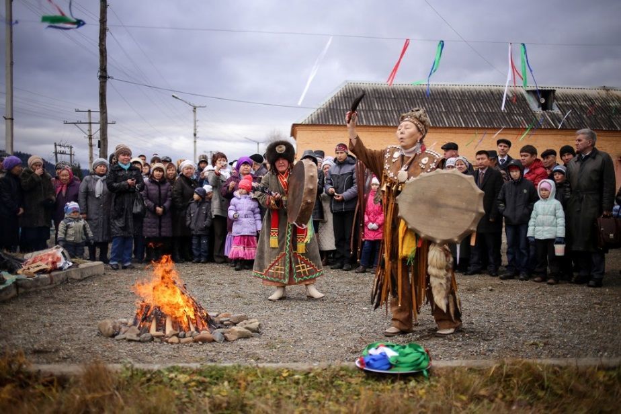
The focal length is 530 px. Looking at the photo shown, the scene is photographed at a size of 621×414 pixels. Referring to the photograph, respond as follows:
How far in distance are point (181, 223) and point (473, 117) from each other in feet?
69.6

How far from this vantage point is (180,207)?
10.6 meters

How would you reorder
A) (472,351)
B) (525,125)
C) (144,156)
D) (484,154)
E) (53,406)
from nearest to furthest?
1. (53,406)
2. (472,351)
3. (484,154)
4. (144,156)
5. (525,125)

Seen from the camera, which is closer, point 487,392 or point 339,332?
point 487,392

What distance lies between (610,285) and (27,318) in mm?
8137

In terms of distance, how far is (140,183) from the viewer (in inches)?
389

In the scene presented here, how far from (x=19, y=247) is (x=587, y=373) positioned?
10.3 meters

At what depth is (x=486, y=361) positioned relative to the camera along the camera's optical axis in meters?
3.89

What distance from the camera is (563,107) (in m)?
30.3

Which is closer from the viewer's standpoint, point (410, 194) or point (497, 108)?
point (410, 194)

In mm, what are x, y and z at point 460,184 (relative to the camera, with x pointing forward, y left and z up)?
(4543, -1283, 192)

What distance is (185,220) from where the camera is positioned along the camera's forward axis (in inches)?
428

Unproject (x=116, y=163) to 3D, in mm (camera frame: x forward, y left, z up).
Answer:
(9766, 3561, 796)

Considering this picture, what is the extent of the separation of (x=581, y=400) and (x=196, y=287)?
5740 millimetres

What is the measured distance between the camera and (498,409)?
324 cm

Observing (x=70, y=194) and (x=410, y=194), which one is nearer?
(x=410, y=194)

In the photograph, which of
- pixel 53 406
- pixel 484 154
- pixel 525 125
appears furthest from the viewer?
pixel 525 125

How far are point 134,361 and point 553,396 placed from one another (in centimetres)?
305

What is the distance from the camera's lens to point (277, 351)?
15.0 feet

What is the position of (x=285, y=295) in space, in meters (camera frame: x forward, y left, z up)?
(7.22, 0.34, -1.20)

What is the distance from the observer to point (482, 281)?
28.8 ft

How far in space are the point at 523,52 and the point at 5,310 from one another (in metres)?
9.02

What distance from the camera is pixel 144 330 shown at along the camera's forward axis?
5.01 m
